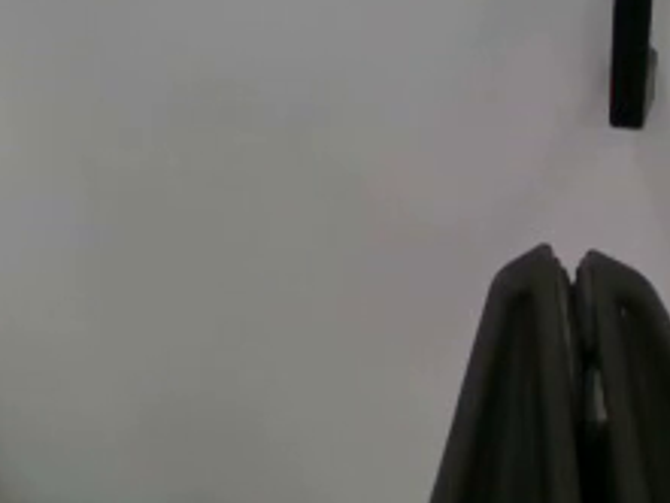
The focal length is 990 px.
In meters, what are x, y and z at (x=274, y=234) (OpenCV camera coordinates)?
(-0.020, -0.005, 0.381)

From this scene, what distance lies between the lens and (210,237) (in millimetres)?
396

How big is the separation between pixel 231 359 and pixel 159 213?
0.235 feet

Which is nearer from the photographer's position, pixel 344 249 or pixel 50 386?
pixel 344 249

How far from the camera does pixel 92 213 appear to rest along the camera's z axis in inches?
16.32

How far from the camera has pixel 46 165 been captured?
40.9cm

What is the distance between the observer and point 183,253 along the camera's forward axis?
40.6 cm

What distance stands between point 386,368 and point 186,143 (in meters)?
0.114

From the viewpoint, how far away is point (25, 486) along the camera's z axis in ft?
1.832

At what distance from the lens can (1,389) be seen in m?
0.512

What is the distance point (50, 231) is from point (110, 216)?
34 mm

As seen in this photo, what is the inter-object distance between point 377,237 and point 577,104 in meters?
0.094

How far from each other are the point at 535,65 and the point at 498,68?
0.012m

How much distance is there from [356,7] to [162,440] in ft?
0.830

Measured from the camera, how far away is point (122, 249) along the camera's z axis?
419 mm

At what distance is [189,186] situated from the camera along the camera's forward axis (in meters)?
0.384

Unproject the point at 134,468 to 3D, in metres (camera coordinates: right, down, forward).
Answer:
(-0.095, 0.108, 0.506)

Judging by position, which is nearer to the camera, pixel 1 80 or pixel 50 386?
pixel 1 80

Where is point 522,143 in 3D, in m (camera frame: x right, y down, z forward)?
(0.061, -0.034, 0.315)

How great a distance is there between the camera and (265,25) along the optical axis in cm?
33.1
